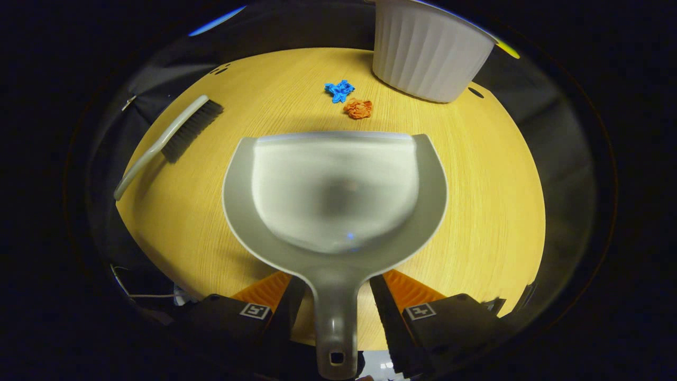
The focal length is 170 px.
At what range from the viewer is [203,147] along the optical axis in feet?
0.63

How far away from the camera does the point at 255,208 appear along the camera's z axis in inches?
6.23

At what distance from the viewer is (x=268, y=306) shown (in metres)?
0.08

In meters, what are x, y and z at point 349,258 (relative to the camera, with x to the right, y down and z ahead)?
(0.008, 0.063, 0.138)

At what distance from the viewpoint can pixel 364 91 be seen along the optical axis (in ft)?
0.73

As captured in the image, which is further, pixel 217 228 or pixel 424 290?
pixel 217 228

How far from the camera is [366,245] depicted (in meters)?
0.15

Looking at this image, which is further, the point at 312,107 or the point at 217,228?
the point at 312,107

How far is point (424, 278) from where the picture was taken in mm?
139

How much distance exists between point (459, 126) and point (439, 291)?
26.9 centimetres

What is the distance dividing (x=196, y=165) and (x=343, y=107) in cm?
23.9

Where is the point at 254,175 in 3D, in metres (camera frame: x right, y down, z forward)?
(-0.093, -0.024, 0.166)

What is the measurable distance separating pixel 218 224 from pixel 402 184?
0.21 metres

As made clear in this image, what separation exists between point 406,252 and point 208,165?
0.26m

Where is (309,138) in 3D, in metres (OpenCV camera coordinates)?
(-0.032, -0.066, 0.166)

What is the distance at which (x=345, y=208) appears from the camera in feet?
0.53

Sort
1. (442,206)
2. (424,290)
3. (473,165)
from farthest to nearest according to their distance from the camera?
(473,165), (442,206), (424,290)

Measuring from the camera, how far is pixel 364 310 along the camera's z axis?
0.428ft

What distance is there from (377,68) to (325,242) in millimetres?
319

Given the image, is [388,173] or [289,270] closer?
[289,270]

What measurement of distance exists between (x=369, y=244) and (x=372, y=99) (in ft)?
0.74

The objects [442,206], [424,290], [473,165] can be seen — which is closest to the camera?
[424,290]

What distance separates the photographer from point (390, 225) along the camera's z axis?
15.3 centimetres
